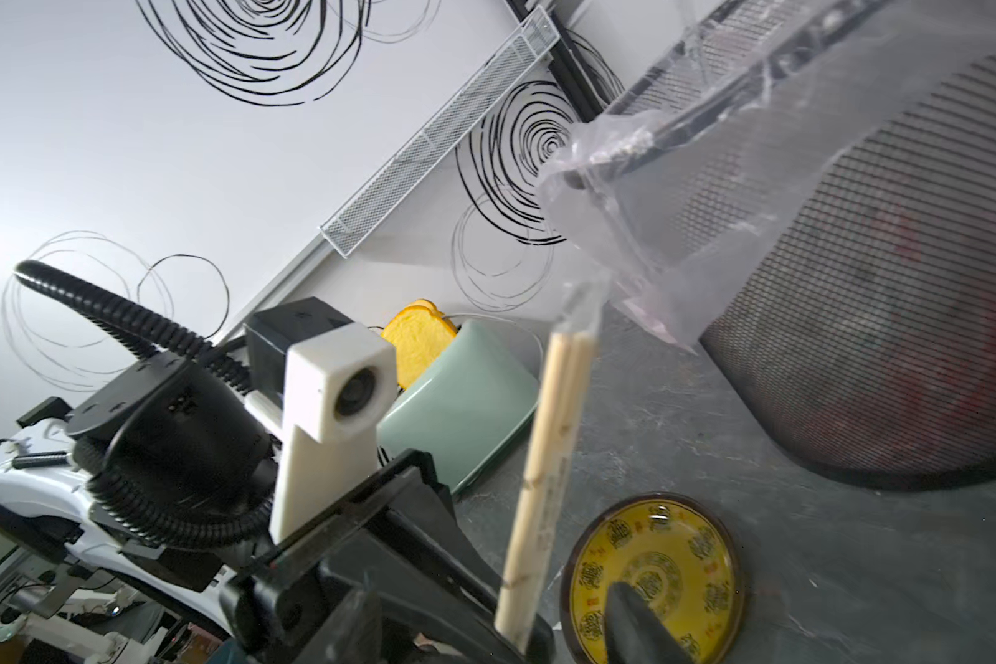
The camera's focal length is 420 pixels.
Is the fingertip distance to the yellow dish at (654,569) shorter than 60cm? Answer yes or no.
Yes.
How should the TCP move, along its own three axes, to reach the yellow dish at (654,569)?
13.1cm right / 20.0cm down / 17.2cm forward.
